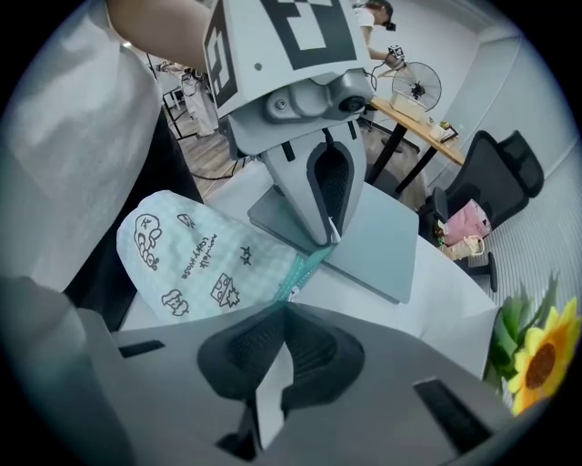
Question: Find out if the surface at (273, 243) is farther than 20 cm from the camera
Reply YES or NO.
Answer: NO.

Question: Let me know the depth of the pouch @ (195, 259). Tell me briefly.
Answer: The pouch @ (195, 259) appears at a camera distance of 10.0 cm.

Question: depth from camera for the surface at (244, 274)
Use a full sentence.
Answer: From the viewpoint of this photo, the surface at (244, 274) is 10.5 cm away.

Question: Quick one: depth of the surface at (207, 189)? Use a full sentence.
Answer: Measured from the camera, the surface at (207, 189) is 130.0 cm away.

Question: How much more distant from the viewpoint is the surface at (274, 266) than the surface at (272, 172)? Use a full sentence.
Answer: Measured from the camera, the surface at (274, 266) sits behind the surface at (272, 172) by 3.0 cm.

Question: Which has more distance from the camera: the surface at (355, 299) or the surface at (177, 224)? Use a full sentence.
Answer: As for the surface at (177, 224) and the surface at (355, 299), the farther away is the surface at (355, 299).

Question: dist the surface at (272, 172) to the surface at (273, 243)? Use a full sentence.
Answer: The Euclidean distance from the surface at (272, 172) to the surface at (273, 243) measures 7.0 cm.

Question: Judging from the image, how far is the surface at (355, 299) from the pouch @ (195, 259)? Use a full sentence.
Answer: Between the surface at (355, 299) and the pouch @ (195, 259), the distance is 15.9 cm.

